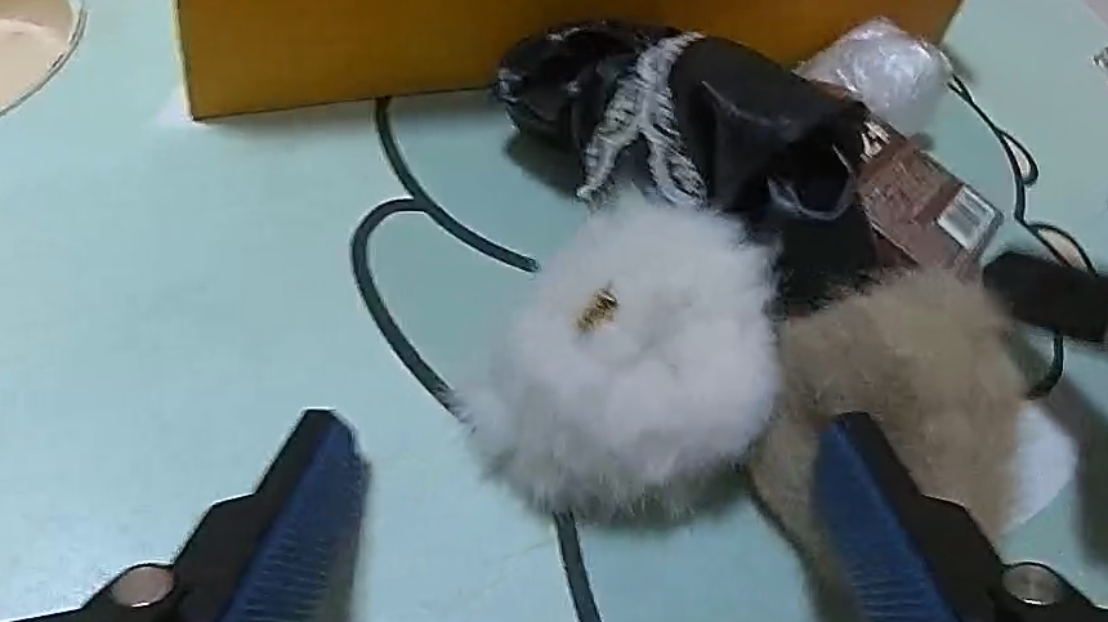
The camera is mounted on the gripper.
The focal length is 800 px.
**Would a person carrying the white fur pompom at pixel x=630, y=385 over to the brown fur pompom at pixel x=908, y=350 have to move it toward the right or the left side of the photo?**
right

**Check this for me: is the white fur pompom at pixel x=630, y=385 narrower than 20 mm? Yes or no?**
No

